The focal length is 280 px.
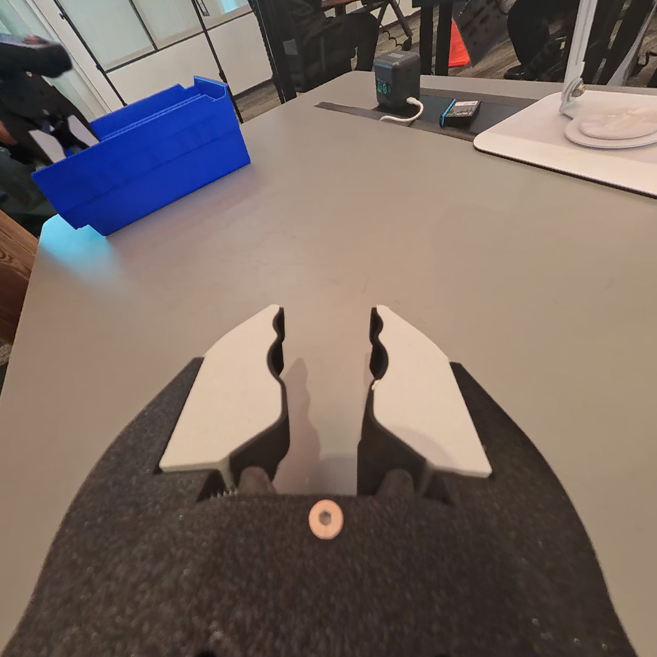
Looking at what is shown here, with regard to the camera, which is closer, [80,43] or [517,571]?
[517,571]

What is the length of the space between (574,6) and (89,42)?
473.4cm

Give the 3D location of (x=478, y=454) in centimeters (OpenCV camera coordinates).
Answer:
(3.5, 2.9, 6.5)

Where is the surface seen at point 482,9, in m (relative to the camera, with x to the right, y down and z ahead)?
(1.053, -2.178, 1.884)

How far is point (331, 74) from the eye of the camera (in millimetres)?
2042

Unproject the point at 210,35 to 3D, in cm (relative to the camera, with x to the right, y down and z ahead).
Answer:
(-154.8, -386.1, 363.1)

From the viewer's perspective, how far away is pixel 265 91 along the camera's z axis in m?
4.027

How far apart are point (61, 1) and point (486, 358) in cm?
537.0

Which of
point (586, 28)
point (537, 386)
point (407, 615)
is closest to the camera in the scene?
point (407, 615)

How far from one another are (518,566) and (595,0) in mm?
455

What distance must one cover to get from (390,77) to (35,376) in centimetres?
59.8

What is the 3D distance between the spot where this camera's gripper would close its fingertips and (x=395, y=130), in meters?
0.404

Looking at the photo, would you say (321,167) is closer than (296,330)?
No

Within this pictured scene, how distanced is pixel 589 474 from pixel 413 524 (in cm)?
14.2

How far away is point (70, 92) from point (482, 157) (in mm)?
4836

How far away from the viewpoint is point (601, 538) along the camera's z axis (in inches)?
4.65

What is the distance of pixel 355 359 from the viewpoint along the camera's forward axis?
0.199 metres

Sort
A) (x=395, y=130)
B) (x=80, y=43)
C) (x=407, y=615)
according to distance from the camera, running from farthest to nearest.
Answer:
(x=80, y=43) > (x=395, y=130) > (x=407, y=615)

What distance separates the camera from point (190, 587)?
0.135 feet

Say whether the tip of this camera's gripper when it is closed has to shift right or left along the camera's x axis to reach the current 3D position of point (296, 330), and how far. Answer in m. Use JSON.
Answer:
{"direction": "left", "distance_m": 0.027}

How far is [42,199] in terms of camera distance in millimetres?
1994

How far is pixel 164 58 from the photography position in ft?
11.622

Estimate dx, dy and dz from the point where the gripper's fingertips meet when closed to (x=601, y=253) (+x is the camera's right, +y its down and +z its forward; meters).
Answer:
(0.200, -0.046, 0.058)

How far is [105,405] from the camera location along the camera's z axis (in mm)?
228

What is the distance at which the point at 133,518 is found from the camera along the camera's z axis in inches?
2.05

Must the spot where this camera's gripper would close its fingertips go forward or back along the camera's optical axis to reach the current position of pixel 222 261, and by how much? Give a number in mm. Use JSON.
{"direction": "forward", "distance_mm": 171}

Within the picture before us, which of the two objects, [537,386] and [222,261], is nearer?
[537,386]
